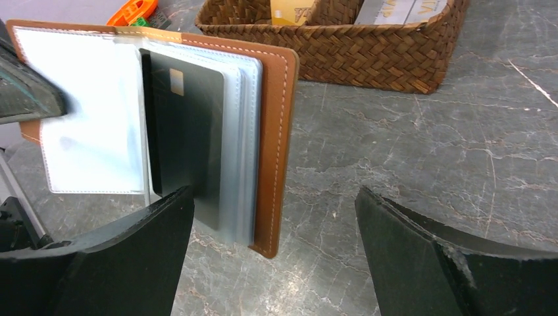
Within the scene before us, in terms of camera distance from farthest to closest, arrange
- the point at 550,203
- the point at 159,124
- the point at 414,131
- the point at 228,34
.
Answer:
1. the point at 228,34
2. the point at 414,131
3. the point at 550,203
4. the point at 159,124

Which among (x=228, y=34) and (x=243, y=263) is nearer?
(x=243, y=263)

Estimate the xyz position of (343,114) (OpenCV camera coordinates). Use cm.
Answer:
(6.6, -4.5, 28.5)

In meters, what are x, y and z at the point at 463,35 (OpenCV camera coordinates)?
(0.175, -0.117, 0.266)

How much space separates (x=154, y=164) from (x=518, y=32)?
1.022ft

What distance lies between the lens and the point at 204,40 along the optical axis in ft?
0.387

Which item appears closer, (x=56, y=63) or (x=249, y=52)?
(x=249, y=52)

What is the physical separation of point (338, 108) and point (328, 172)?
0.228 ft

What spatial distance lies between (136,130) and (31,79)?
0.056 metres

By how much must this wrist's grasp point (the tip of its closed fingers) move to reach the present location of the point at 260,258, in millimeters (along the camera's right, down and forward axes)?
(-14, 74, 110)

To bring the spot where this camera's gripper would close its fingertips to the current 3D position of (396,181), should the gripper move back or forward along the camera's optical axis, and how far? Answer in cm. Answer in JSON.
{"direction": "forward", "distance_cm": 8.8}

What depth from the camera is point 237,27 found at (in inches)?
11.37

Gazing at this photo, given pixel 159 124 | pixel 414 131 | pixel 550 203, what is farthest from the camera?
pixel 414 131

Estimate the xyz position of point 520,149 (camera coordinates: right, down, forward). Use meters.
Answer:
(0.181, -0.007, 0.209)

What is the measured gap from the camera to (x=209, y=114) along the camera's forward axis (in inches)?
4.72

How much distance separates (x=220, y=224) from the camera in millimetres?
139

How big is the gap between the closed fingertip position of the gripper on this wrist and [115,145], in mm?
93

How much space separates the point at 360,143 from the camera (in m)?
0.264

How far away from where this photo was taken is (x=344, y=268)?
0.743 feet

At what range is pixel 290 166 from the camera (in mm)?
286

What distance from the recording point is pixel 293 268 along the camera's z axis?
24.3cm

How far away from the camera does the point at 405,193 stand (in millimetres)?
231

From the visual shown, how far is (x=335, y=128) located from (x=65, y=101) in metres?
0.216

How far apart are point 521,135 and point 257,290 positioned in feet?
0.800

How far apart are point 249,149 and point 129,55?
7.5cm

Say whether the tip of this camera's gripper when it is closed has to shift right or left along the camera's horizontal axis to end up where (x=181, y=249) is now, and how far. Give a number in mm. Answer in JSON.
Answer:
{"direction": "left", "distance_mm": 42}

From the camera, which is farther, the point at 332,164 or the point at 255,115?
the point at 332,164
